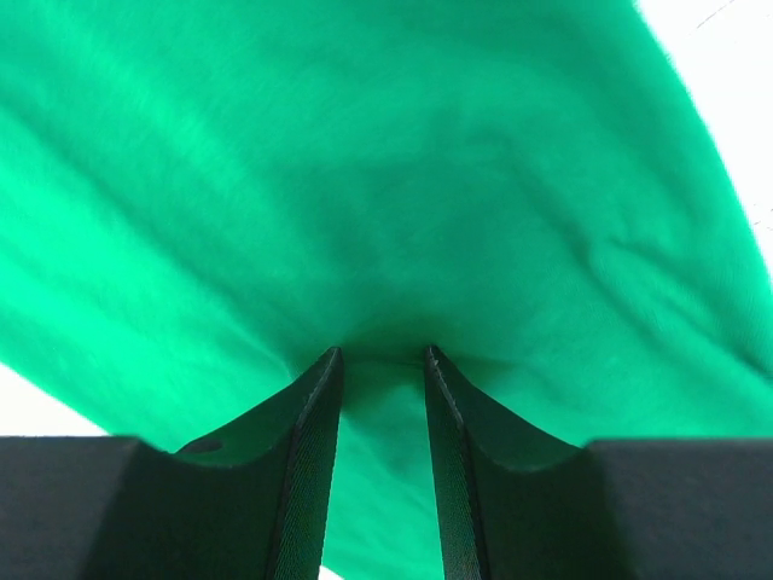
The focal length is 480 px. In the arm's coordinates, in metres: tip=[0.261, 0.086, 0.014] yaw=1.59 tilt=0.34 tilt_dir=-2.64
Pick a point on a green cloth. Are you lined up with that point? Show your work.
Green cloth: pixel (248, 186)
Going straight down, the gripper lands at: (382, 356)
Gap right in the picture ≈ -0.035 m
Gap up in the picture ≈ 0.054 m
Picture right, in the arm's axes = (cos(yaw), sin(yaw)) = (cos(1.59), sin(1.59)) = (-0.019, 1.000)
Picture up, in the arm's axes = (-sin(yaw), cos(yaw)) = (-1.000, -0.019)
Move = gap right × picture right + gap up × picture up = -0.035 × (-0.019, 1.000) + 0.054 × (-1.000, -0.019) = (-0.053, -0.036) m
Target = tip + move = (0.261, 0.086) + (-0.053, -0.036) = (0.208, 0.050) m
Distance to move = √((-0.053)² + (-0.036)²) = 0.064 m
Lined up (within 0.02 m)? 0.064 ≥ 0.02, so no
